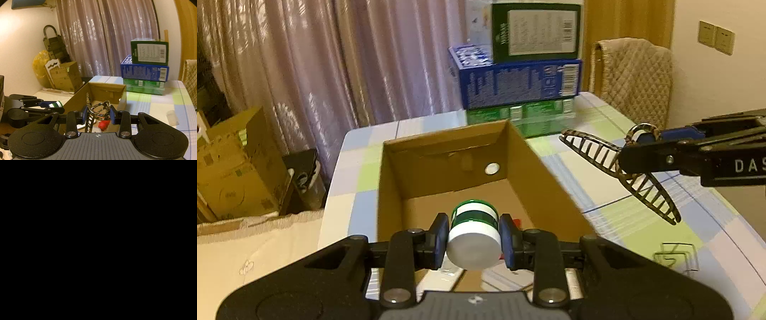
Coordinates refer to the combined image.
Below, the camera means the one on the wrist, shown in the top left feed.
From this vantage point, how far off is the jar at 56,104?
22 cm
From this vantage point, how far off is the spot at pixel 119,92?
45 cm
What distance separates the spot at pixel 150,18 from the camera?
95 cm
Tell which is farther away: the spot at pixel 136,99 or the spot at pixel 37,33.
the spot at pixel 37,33
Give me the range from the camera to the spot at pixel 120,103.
33 cm
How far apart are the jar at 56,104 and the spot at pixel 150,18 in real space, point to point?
157 cm
